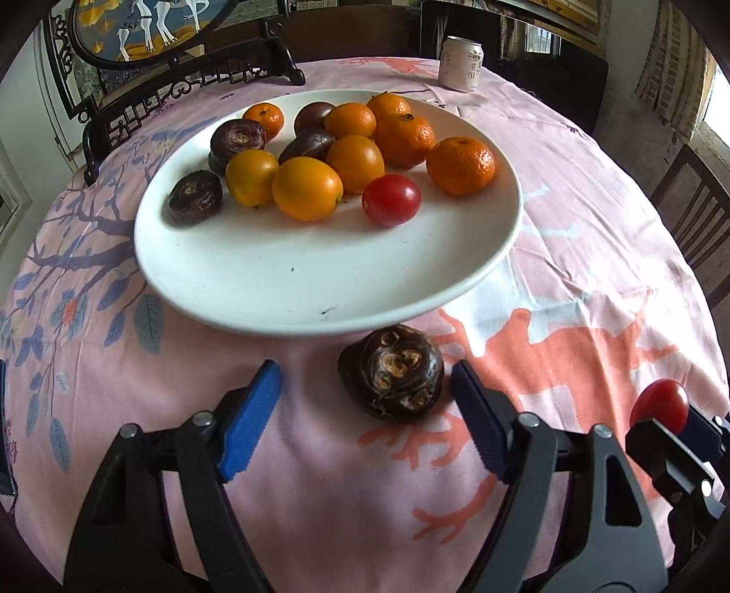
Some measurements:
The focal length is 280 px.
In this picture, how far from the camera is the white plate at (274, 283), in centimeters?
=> Looks like 13.8 centimeters.
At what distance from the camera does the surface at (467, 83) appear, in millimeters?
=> Roughly 322 millimeters.
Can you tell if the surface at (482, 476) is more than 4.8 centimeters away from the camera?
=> yes
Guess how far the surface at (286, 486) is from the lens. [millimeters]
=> The surface at (286, 486) sits about 93 millimeters away.
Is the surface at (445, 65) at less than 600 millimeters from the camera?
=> yes
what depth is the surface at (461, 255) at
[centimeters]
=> Approximately 13.7 centimeters.
